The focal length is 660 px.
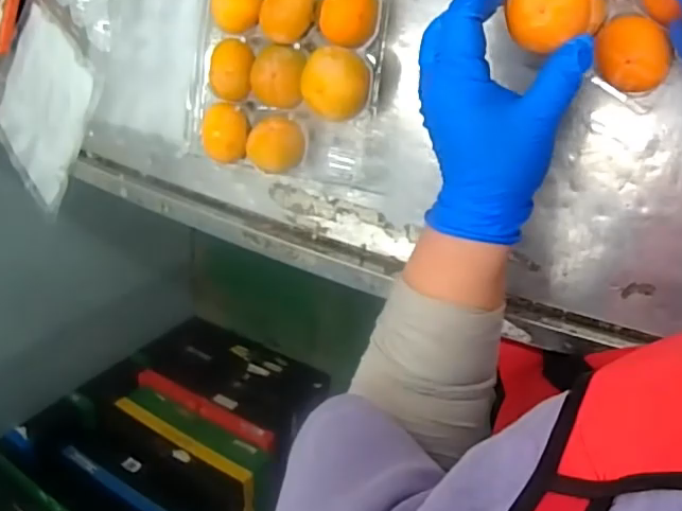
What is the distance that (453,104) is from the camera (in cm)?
34.5

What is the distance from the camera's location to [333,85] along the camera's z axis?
1.497 feet

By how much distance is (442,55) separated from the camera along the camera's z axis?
34.0cm

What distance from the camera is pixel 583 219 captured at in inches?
17.91

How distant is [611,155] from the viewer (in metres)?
0.43

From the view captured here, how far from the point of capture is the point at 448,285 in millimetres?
366

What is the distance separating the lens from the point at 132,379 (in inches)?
59.06

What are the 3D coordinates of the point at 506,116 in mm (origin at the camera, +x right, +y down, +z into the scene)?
(87, -75, 336)

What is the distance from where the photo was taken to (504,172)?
34.3 cm

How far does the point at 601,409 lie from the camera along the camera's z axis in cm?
23.7
